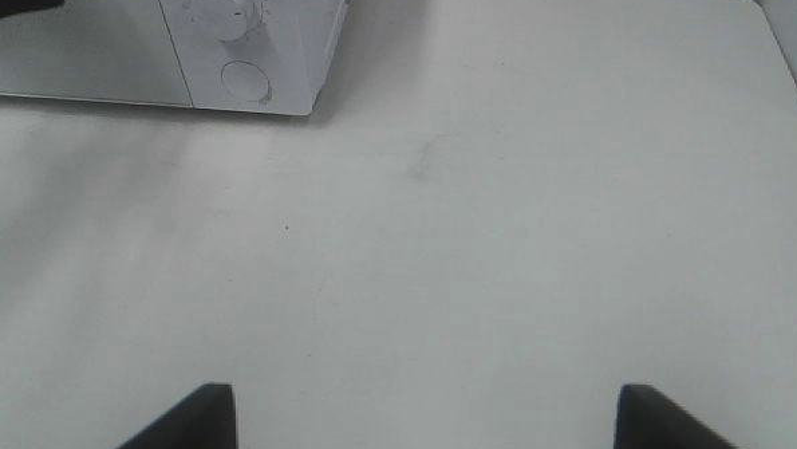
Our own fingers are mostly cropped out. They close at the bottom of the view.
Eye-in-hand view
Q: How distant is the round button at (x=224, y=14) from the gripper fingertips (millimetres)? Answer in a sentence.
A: The fingertips are 390 millimeters from the round button at (x=224, y=14).
